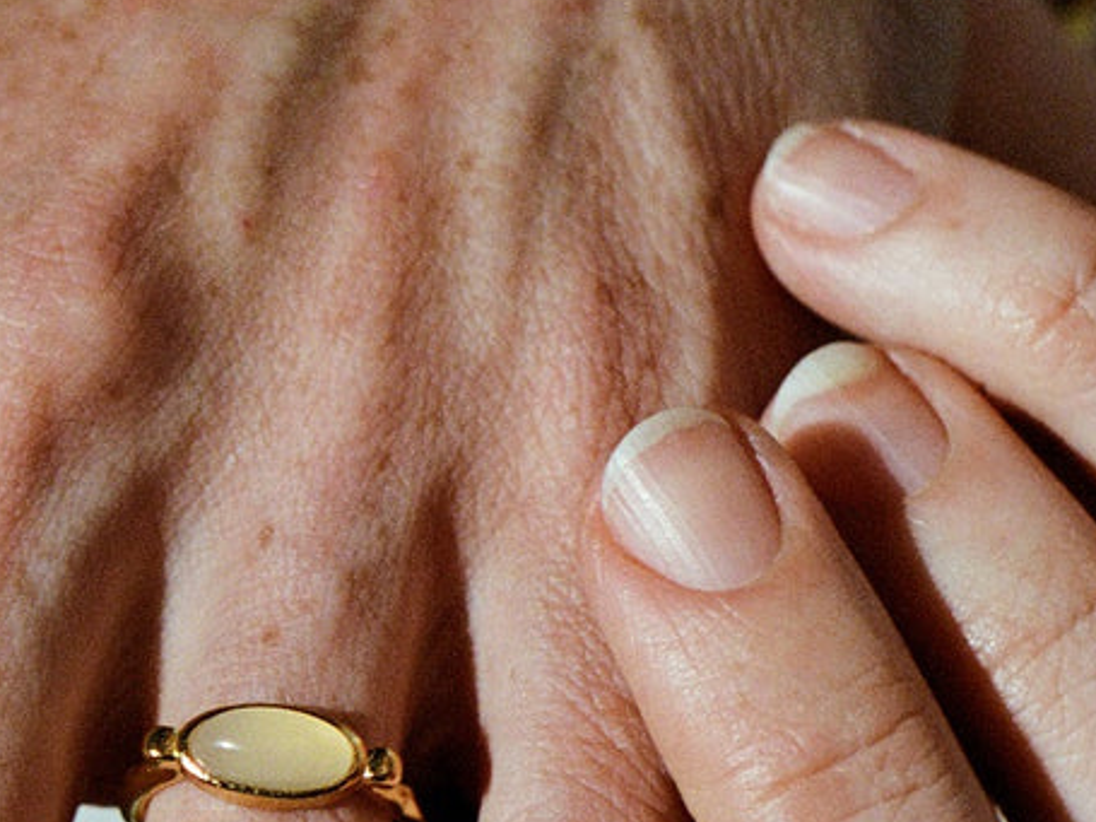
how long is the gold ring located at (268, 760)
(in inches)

0.7 inches.

